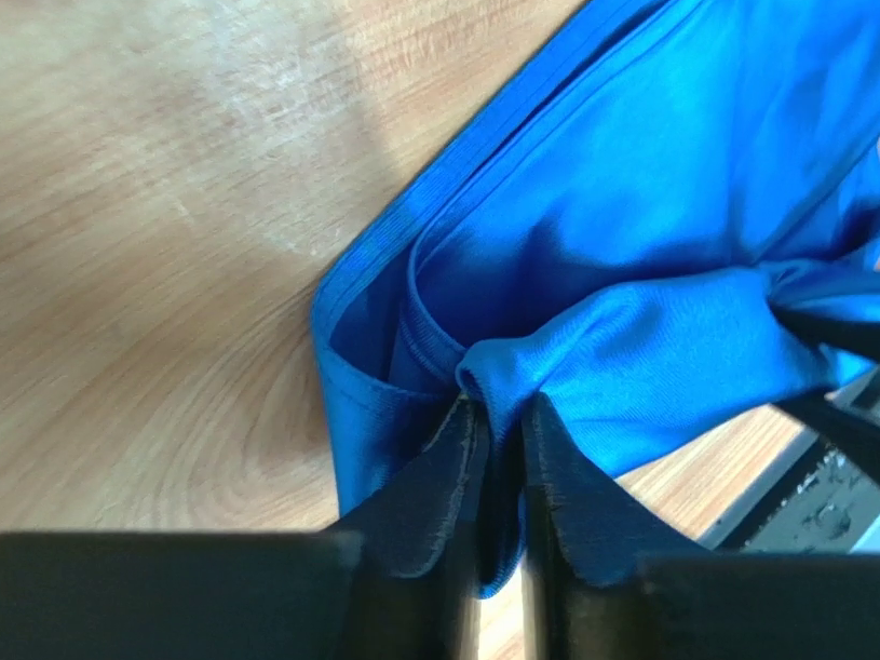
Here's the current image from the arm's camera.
The gripper's remaining advance to be level with the cloth @ (655, 200) is 6.3 centimeters.
The left/right gap between the gripper fingers and the cloth @ (655, 200) measures 3.9 centimeters to the right.
